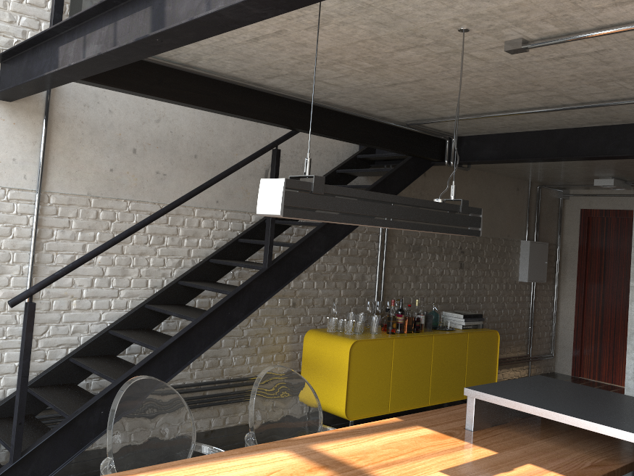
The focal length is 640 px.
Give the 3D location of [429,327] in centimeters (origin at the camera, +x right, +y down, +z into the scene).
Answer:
(105, 83, 607)

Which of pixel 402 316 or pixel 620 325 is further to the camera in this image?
pixel 620 325

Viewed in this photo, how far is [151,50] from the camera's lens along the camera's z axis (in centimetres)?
249

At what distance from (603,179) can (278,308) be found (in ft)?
13.3

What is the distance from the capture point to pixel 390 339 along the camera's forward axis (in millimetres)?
5507

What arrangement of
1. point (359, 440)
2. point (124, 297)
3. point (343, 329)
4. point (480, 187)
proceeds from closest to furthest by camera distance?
point (359, 440), point (124, 297), point (343, 329), point (480, 187)

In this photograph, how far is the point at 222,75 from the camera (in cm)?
373

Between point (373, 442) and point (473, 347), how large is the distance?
3.84 meters

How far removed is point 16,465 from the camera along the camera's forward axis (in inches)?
127

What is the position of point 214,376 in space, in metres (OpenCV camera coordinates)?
(-0.80, 1.09, 5.09)

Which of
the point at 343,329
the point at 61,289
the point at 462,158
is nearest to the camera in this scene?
the point at 61,289

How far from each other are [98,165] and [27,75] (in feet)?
3.13

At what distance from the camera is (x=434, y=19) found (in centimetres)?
253

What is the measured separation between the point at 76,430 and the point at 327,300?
9.37 feet

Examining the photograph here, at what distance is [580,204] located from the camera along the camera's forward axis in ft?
28.5

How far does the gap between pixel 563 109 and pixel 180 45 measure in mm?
2457

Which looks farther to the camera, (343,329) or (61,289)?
(343,329)

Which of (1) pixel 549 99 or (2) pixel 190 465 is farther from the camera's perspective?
(1) pixel 549 99

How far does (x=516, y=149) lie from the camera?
15.9 ft

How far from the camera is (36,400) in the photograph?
3.94m

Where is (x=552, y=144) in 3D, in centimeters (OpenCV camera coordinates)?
(170, -67, 463)

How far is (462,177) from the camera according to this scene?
283 inches

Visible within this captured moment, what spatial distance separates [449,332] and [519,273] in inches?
95.4
